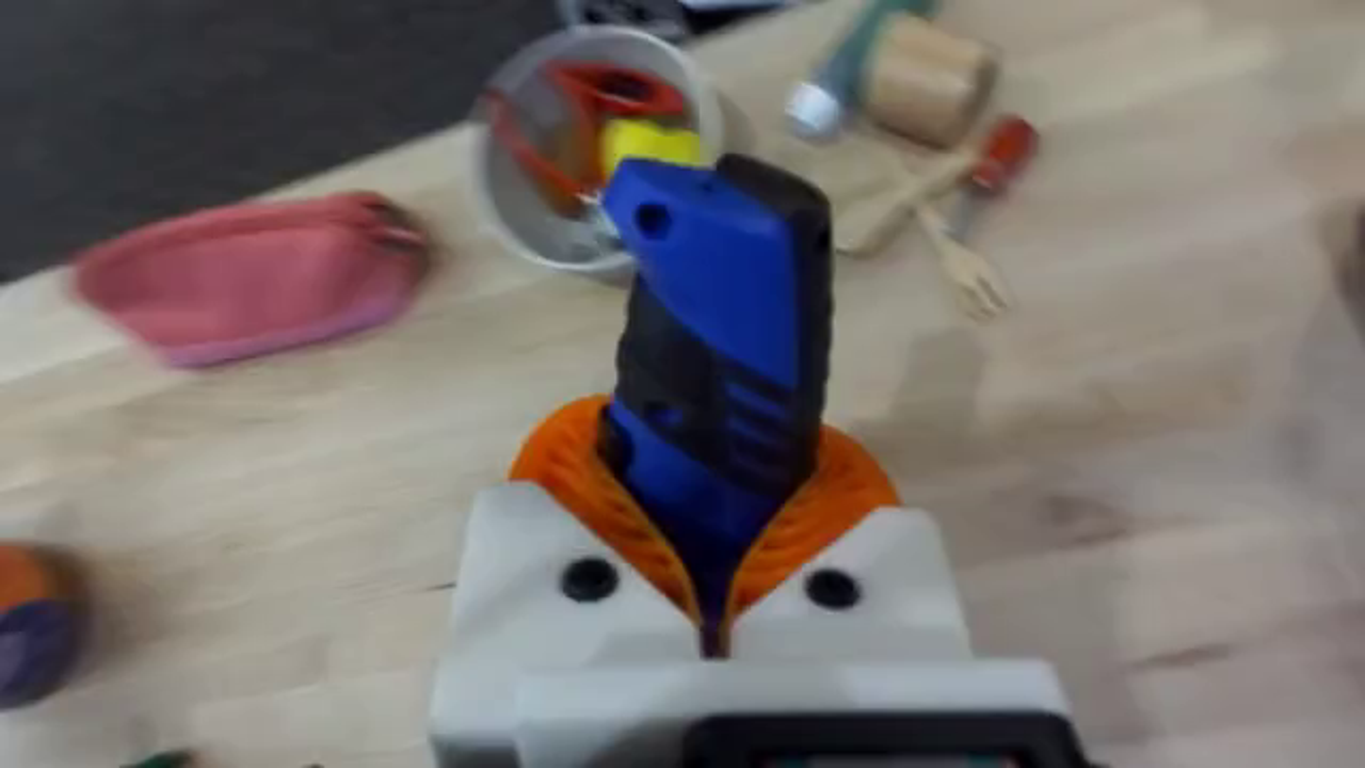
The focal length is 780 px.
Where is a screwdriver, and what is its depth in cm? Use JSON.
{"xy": [1012, 141], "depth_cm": 43.8}
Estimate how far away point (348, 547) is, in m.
0.515
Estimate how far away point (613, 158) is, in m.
0.459
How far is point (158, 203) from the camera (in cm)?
151.7
